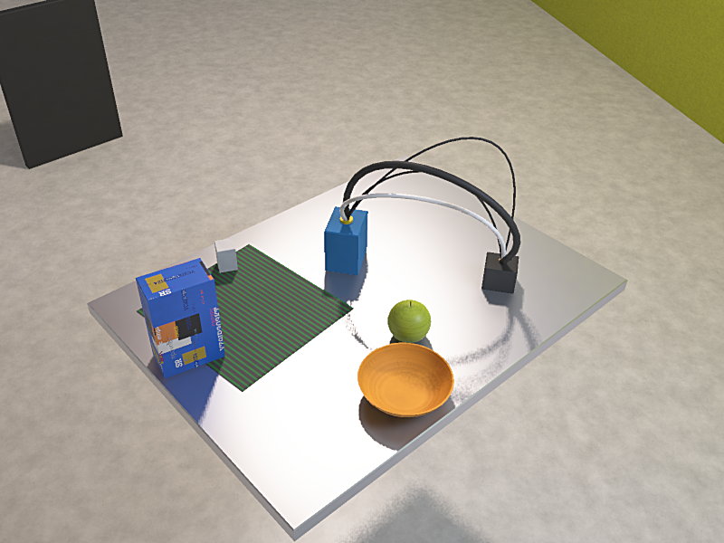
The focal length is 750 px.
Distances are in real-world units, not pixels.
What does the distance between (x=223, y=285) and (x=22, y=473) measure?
103.6 cm

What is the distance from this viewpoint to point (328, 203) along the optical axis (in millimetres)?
1631

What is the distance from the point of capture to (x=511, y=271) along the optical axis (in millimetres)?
1377

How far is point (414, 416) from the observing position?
45.02 inches

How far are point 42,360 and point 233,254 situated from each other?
1232 mm

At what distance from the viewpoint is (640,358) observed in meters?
2.392

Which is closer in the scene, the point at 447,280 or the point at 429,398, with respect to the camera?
the point at 429,398

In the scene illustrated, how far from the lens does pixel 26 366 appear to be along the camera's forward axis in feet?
7.611

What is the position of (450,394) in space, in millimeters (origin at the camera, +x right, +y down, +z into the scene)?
(137, 191, 1161)

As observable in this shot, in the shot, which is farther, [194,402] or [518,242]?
[518,242]

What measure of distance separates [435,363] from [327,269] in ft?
1.074

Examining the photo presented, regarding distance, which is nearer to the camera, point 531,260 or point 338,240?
point 338,240

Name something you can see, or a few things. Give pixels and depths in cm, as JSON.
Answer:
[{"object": "bowl", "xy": [405, 379], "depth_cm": 123.0}, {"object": "box", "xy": [181, 317], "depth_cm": 116.9}, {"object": "block", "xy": [225, 255], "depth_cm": 141.7}]

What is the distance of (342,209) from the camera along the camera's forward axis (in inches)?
53.26

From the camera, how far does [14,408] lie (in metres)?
2.192

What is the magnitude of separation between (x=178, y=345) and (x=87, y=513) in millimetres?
981

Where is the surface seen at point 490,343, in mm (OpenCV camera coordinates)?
(224, 126, 1305)

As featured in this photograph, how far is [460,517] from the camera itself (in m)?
1.939
